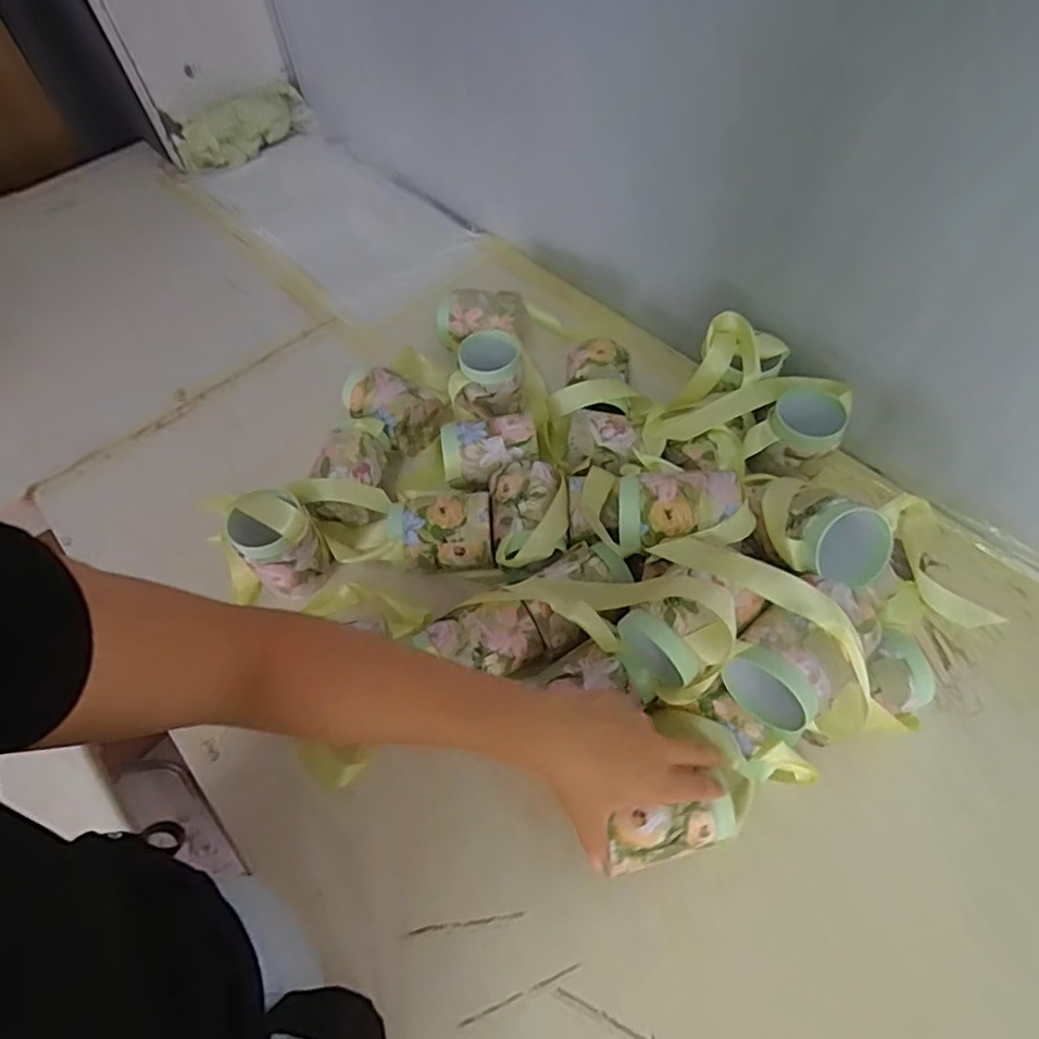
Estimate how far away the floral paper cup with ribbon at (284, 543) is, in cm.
59.7
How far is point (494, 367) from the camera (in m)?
0.664
